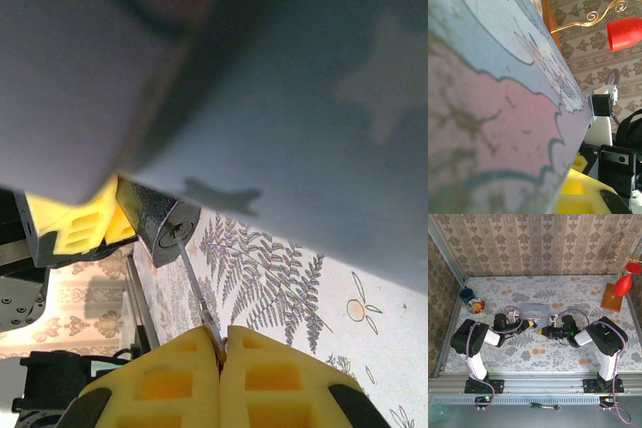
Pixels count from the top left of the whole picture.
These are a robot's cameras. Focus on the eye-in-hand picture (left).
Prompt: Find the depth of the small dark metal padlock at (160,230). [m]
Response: 0.093 m.

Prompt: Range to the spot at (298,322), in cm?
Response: 15.7 cm.

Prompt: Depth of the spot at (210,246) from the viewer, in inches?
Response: 10.4 in.

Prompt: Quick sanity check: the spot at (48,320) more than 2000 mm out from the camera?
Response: Nope.

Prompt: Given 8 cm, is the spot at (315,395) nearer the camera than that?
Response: Yep.

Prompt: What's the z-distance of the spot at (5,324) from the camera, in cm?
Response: 25.5 cm.

